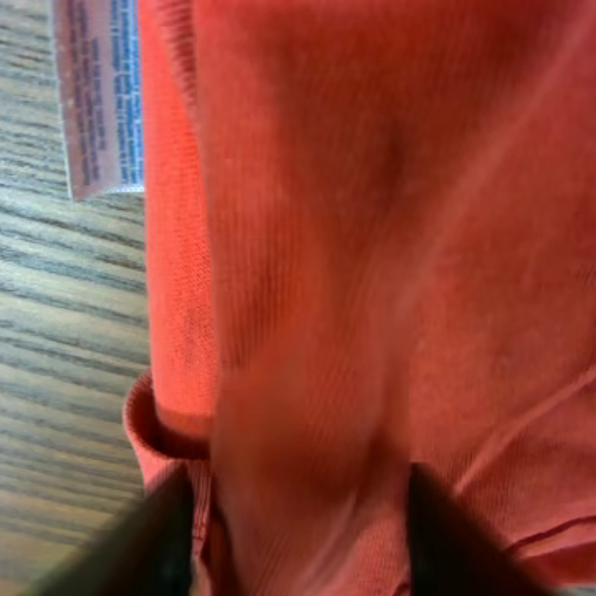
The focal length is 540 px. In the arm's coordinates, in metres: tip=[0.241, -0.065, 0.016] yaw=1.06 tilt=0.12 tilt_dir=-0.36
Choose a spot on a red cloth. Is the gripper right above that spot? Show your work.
Red cloth: pixel (489, 206)
Going straight down, the gripper lands at: (297, 475)
Error right in the picture ~ 0.033 m
Error up in the picture ~ 0.043 m
Picture right, in the arm's axes = (cos(yaw), sin(yaw)) = (cos(1.06), sin(1.06)) = (0.489, 0.872)
Picture up, in the arm's axes = (-sin(yaw), cos(yaw)) = (-0.872, 0.489)
Move = error right * picture right + error up * picture up = 0.033 * (0.489, 0.872) + 0.043 * (-0.872, 0.489) = (-0.021, 0.050) m
Target = tip + move = (0.241, -0.065) + (-0.021, 0.050) = (0.220, -0.015) m
Length of the move = sqrt((-0.021)**2 + 0.050**2) = 0.054 m
Lined up (within 0.02 m)? 0.054 >= 0.02, so no
